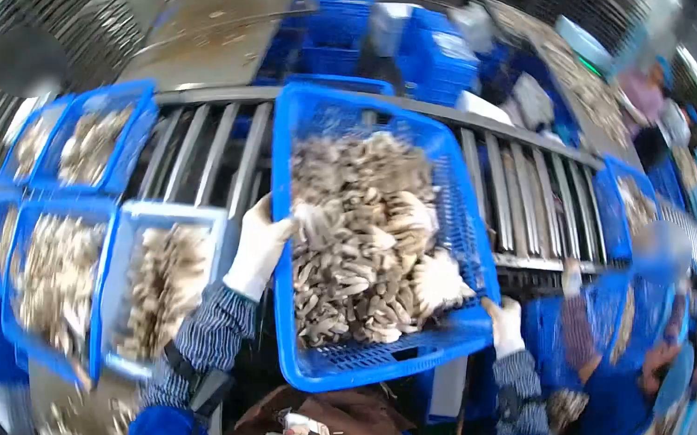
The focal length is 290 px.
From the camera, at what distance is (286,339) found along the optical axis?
14.19 inches

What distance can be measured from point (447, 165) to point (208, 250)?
662mm

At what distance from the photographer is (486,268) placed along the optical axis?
0.58 m

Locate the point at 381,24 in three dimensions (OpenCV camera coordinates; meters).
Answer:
(0.292, -1.573, 1.913)

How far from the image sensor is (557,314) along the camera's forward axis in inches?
31.27

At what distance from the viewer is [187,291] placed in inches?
19.91

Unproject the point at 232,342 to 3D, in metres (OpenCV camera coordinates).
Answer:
(-0.153, 0.165, 0.331)

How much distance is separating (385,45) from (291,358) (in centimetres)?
245.2

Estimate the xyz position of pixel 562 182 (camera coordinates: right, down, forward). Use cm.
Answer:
(91.3, -16.6, 95.5)

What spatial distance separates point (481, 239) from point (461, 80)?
1349mm

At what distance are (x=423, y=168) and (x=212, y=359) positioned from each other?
0.60 m

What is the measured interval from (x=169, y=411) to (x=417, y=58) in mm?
2109

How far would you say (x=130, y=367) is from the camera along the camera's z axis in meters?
0.42

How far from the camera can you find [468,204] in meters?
0.67

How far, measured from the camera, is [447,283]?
1.869ft

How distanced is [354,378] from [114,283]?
581mm

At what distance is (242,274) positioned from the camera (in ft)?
1.17

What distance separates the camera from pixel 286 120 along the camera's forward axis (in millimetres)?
507
